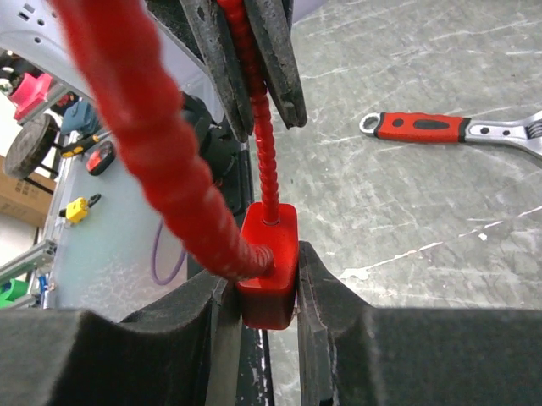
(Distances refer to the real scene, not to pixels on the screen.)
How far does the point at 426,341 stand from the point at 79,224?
87.5 cm

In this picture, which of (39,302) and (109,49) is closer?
(109,49)

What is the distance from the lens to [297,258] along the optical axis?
0.116 metres

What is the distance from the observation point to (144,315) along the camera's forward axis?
0.075 meters

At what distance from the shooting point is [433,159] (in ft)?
1.345

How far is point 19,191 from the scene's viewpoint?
2.475 metres

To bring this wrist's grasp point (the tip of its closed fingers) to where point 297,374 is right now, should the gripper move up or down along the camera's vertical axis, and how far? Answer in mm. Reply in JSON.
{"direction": "down", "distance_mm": 165}

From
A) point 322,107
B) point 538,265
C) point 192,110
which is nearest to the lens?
point 538,265

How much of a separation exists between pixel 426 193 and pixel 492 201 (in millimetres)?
66

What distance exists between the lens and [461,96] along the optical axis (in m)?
0.424

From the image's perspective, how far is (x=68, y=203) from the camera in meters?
0.874

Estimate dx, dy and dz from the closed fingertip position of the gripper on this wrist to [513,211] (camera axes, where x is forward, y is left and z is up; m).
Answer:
(0.191, -0.232, 0.010)

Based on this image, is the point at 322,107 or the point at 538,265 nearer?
the point at 538,265

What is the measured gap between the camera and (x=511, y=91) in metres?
0.392

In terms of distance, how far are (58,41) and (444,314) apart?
0.458 meters

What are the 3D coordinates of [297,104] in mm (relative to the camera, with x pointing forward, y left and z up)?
(79, -6, 21)

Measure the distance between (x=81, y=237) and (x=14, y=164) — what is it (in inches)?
46.22

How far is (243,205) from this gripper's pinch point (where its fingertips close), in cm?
39.2

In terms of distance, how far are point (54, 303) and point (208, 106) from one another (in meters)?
0.479

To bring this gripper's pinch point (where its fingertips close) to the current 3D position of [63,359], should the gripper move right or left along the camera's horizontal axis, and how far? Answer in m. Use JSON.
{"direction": "left", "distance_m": 0.020}

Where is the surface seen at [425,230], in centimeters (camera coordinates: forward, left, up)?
(38.0, -16.3, -2.9)

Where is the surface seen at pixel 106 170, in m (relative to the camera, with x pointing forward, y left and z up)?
(0.837, 0.369, 0.073)

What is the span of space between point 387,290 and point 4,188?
2.713m

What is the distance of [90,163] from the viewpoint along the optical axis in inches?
33.33

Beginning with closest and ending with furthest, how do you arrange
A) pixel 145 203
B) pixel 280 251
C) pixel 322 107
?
pixel 280 251 → pixel 322 107 → pixel 145 203

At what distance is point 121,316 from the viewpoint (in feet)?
1.930

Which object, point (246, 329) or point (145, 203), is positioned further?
point (145, 203)
